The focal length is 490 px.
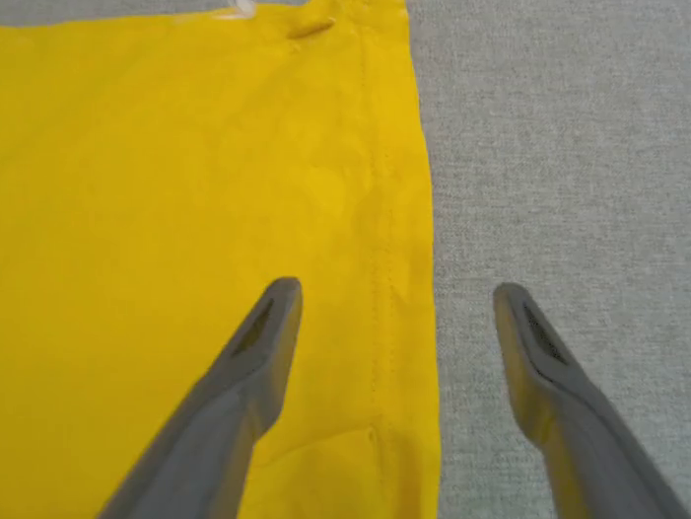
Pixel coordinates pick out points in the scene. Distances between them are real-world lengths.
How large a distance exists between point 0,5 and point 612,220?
237 millimetres

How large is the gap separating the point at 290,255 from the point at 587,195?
9.4 centimetres

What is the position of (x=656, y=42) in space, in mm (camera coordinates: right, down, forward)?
(117, -82, 173)

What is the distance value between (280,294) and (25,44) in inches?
5.91

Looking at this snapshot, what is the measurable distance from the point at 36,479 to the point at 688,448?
6.53 inches

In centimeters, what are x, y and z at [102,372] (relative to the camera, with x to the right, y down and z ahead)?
(-6.3, 3.0, 13.2)

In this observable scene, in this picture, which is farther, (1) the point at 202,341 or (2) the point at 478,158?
(2) the point at 478,158

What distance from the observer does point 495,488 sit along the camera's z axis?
0.12 m

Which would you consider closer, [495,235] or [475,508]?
[475,508]

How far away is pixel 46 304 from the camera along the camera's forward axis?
5.44 inches

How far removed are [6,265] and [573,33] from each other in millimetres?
203

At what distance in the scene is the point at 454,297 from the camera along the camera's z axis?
13.7 cm

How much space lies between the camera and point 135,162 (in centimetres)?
15.4

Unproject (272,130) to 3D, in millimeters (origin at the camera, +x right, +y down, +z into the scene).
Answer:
(-23, -41, 156)

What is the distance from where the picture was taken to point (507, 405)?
12.6 cm

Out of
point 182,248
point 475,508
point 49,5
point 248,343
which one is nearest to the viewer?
point 248,343

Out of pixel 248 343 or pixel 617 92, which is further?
pixel 617 92

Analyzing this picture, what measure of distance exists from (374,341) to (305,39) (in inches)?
4.27

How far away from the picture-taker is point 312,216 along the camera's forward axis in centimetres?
14.4

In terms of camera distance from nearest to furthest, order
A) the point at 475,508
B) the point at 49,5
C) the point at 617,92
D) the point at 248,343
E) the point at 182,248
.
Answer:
the point at 248,343 < the point at 475,508 < the point at 182,248 < the point at 617,92 < the point at 49,5

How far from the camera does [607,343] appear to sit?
13.1 cm

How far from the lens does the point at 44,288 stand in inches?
5.51

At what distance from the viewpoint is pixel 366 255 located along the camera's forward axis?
0.452 ft
